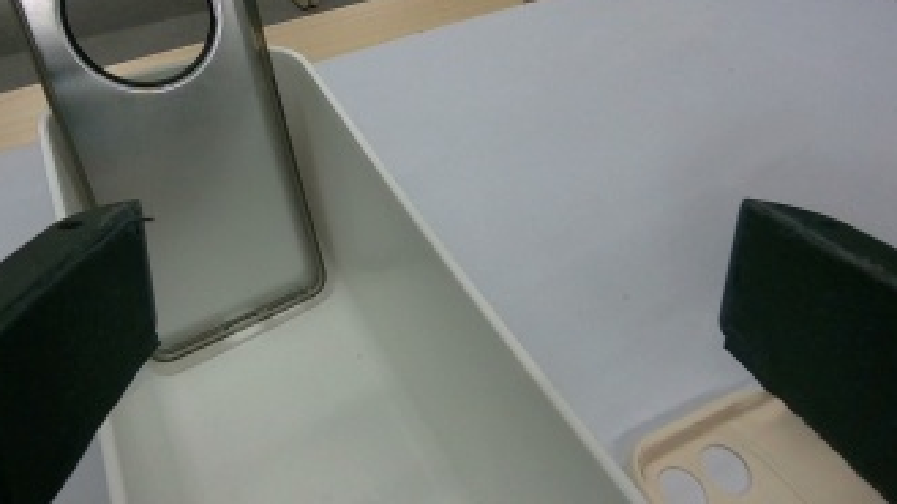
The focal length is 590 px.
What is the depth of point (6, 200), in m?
0.298
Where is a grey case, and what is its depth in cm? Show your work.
Position in the image: (173, 164)
Endpoints: (51, 152), (276, 95)
Span in pixels = sqrt((276 - 51)^2 + (152 - 95)^2) = 232 px
Physical span: about 8.2 cm
Distance = focal length * physical span / span in pixels = 590 * 8.2 / 232 = 20.9 cm
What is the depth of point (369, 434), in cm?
21.4
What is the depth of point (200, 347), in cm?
23.8
